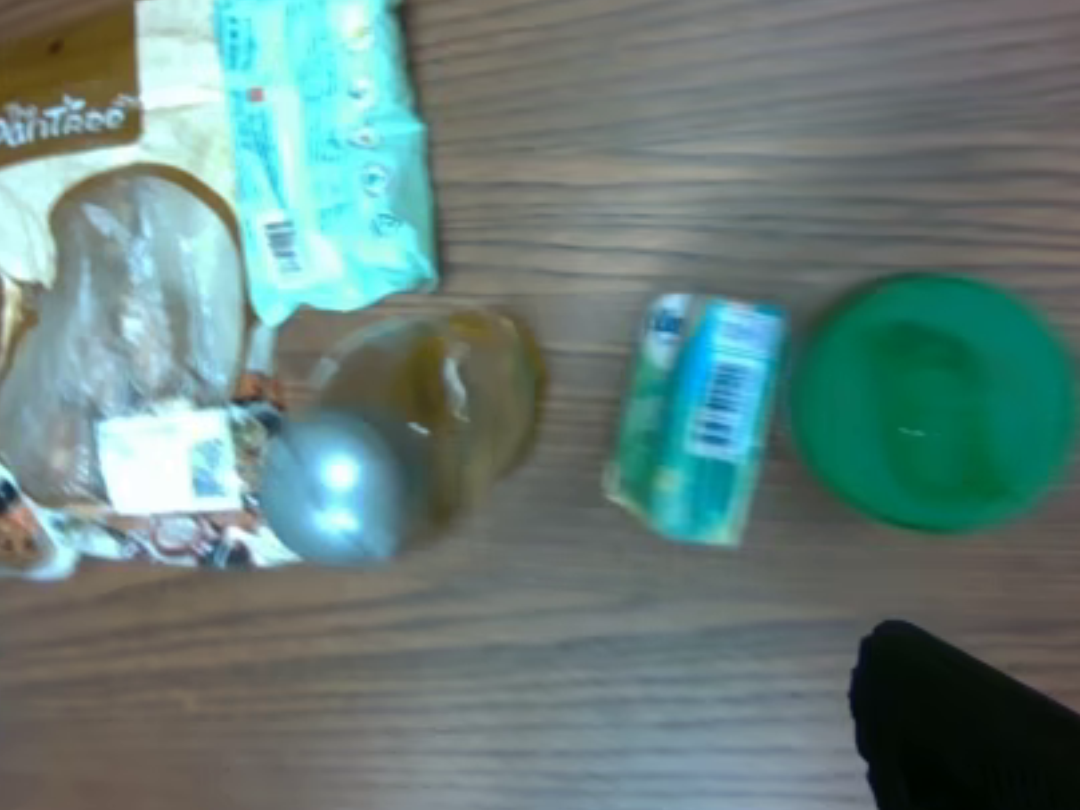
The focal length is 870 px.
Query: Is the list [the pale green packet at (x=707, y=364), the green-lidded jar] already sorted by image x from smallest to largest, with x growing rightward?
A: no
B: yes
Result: B
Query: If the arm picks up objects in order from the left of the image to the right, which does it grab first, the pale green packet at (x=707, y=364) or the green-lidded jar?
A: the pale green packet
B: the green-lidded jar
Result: A
